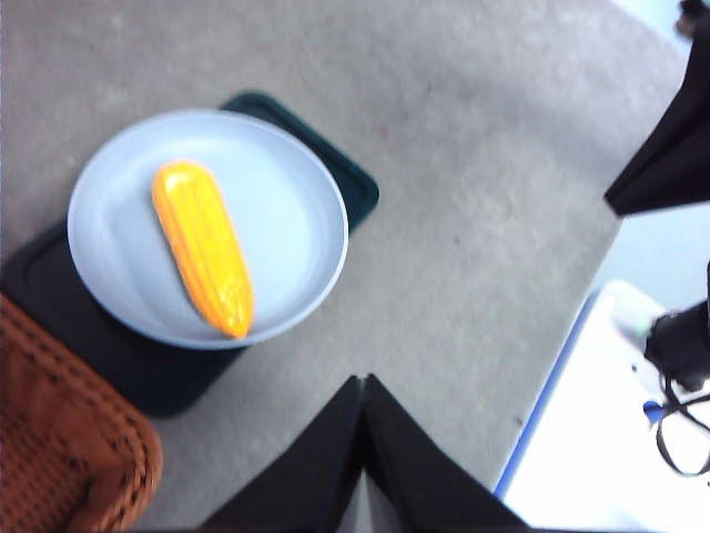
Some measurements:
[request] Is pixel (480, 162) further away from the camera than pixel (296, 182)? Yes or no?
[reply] Yes
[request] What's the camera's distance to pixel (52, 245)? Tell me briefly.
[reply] Looks like 37.0 centimetres.
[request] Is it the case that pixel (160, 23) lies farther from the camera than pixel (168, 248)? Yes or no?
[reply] Yes
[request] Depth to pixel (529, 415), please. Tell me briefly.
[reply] About 41.5 centimetres.
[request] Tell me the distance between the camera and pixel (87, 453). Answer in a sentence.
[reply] That's 29.9 centimetres.
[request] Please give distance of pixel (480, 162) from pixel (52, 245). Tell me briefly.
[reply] About 39.8 centimetres, straight-line.
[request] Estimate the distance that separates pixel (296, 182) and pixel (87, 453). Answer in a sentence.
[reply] I'd say 26.0 centimetres.
